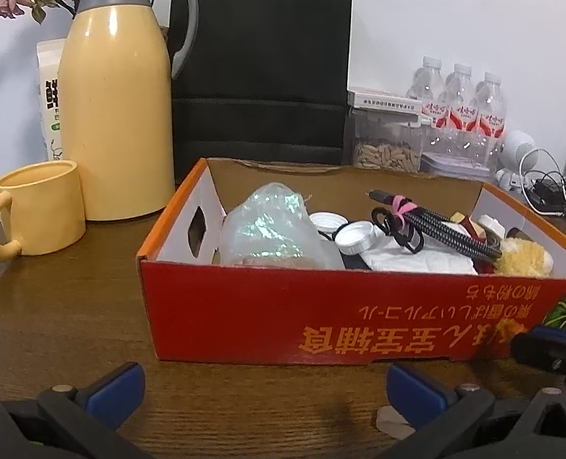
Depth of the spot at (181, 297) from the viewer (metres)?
0.192 metres
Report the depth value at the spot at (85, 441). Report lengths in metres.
0.061 metres
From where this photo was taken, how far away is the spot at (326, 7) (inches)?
18.1 inches
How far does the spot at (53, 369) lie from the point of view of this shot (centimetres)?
19.6 centimetres
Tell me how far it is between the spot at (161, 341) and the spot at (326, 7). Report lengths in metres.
0.470 metres
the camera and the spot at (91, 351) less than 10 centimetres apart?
No
